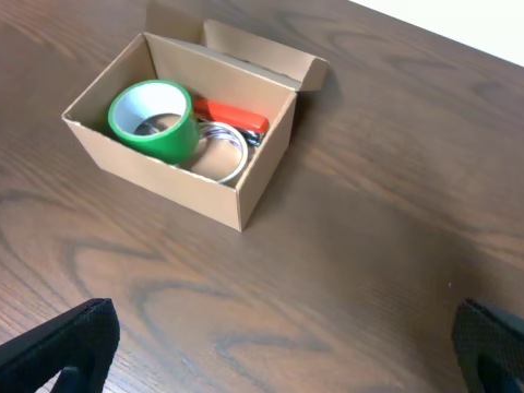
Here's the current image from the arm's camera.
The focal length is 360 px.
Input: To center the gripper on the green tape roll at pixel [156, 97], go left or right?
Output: I'm going with left.
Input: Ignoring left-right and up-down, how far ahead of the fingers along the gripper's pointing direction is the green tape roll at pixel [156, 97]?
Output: Roughly 336 millimetres.
